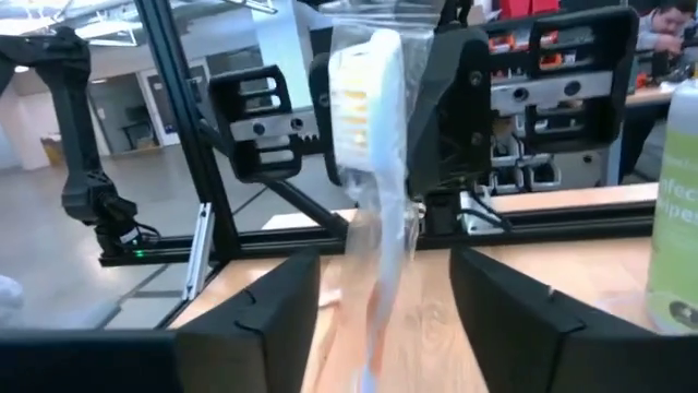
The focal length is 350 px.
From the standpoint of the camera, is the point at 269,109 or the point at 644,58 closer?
the point at 269,109

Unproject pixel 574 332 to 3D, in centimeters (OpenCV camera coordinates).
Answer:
(3.7, 2.2, 5.7)

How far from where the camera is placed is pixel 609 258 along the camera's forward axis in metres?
0.428

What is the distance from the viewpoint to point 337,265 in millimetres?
529

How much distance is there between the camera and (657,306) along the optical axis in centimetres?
31.1

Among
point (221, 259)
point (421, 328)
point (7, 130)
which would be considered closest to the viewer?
point (421, 328)

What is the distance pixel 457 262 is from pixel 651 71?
2497 mm

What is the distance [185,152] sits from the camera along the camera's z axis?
0.543 meters

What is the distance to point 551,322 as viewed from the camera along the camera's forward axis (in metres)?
0.061

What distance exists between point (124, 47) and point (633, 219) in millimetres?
5096

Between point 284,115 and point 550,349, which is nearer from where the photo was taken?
point 550,349

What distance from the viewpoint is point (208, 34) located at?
13.925 feet

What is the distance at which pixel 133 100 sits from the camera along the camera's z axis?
4.148 m

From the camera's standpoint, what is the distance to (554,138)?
16.8 cm

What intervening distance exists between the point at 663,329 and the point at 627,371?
0.368 meters

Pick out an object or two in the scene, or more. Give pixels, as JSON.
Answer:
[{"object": "brush", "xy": [375, 164]}]

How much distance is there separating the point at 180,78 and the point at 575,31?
0.512 meters

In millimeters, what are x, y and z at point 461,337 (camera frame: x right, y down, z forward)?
(111, 140, 353)
